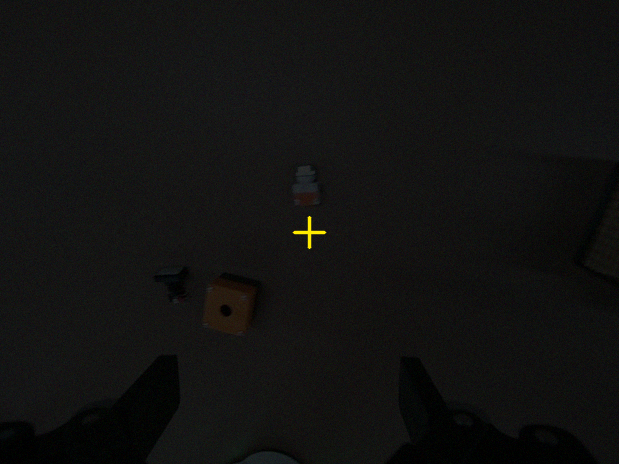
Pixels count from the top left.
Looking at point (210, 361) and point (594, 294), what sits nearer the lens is point (594, 294).
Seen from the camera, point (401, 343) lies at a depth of 63.9 cm.
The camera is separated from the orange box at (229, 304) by 60.0 cm.
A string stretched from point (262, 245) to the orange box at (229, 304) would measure 11.3 cm.
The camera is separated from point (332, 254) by 62.3 cm.
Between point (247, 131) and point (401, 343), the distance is 43.7 cm.
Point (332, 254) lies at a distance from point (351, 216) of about 7.2 cm.
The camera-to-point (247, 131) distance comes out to 59.9 cm.
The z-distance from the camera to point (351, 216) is 60.4 cm.
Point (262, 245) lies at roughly 63.7 cm from the camera.
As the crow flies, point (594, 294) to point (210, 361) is 65.8 cm.
